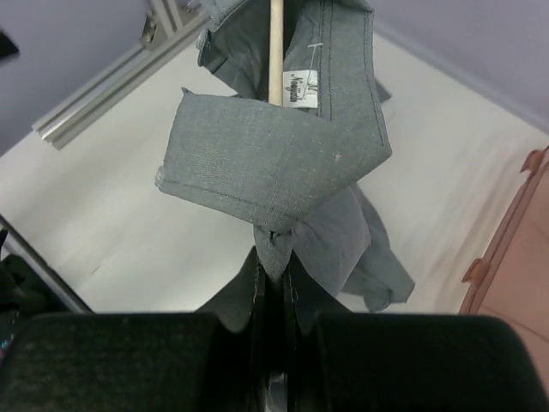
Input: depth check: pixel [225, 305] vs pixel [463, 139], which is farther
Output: Pixel [463, 139].
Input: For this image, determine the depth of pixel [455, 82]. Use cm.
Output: 61.0 centimeters.
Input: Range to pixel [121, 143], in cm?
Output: 58.0 centimeters.
